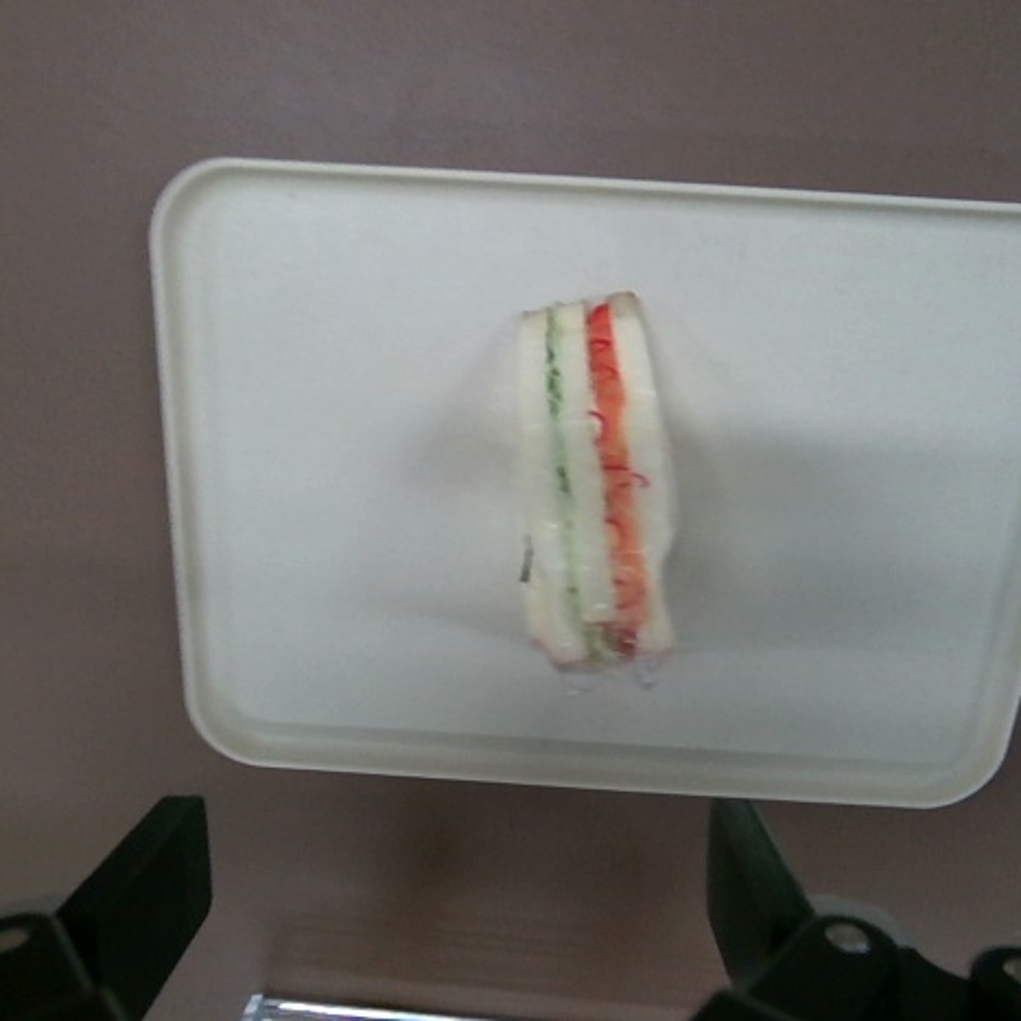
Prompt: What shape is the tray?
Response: Rectangle with rounded corners

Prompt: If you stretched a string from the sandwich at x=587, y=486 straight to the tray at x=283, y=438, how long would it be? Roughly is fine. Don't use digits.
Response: Fourteen centimetres

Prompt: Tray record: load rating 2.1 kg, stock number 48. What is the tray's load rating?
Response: 2.1 kg

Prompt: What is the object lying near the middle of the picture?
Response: A wrapped sandwich

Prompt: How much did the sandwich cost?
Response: Can't tell from the photo

